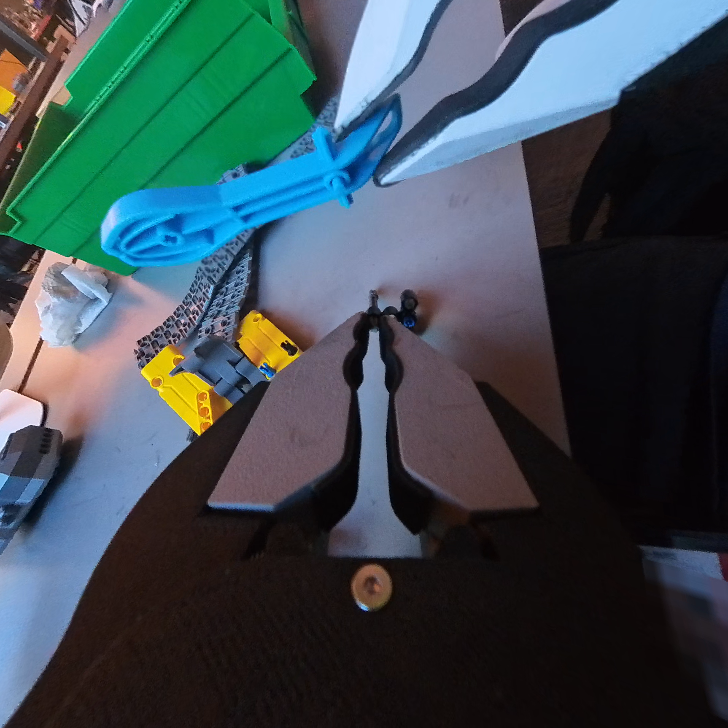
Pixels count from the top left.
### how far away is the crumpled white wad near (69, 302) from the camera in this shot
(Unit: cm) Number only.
37.4

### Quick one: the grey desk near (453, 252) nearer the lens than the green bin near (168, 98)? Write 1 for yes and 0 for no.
1

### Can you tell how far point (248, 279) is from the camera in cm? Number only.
23.7

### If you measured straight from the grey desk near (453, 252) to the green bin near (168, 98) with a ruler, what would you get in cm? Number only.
22.9

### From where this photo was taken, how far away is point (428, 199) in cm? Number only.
18.7

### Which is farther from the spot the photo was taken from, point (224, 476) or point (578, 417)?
point (578, 417)

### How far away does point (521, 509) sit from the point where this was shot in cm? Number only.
6.4

